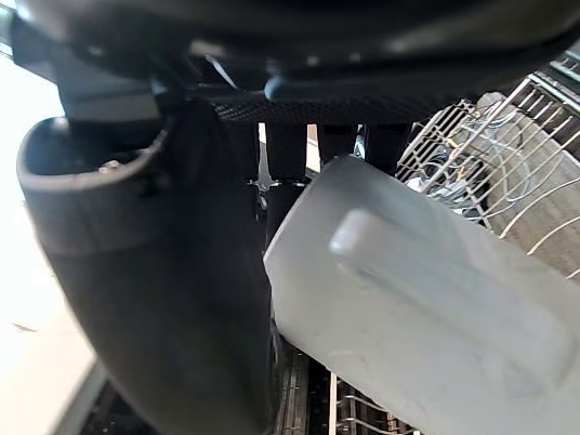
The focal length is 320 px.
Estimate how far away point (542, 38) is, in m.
0.054
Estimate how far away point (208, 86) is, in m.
0.060
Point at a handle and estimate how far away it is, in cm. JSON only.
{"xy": [437, 293], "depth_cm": 8.0}
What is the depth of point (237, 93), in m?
0.068
